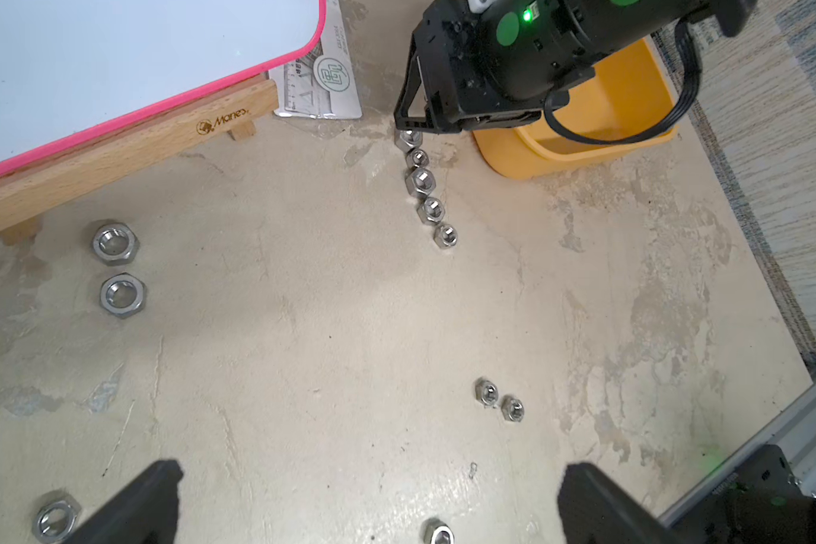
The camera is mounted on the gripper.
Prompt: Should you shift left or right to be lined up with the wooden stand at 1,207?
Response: That's left.

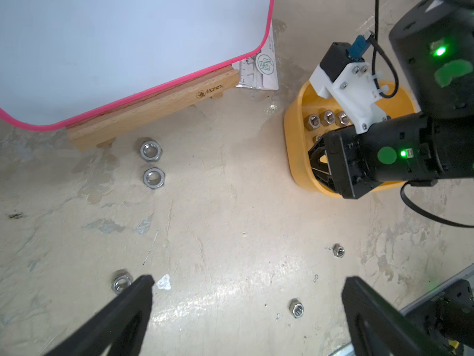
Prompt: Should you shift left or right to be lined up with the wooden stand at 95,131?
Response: That's left.

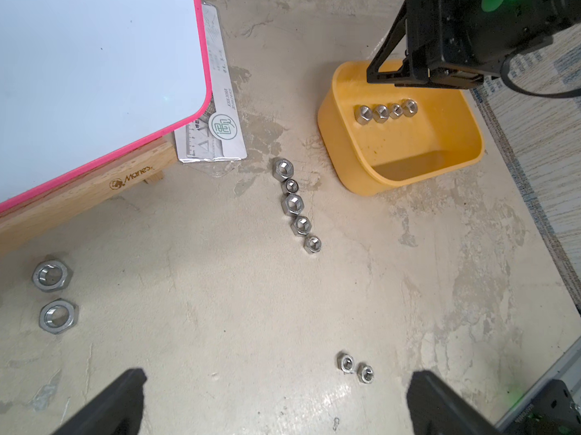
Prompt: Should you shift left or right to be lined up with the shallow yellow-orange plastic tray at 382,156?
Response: That's right.

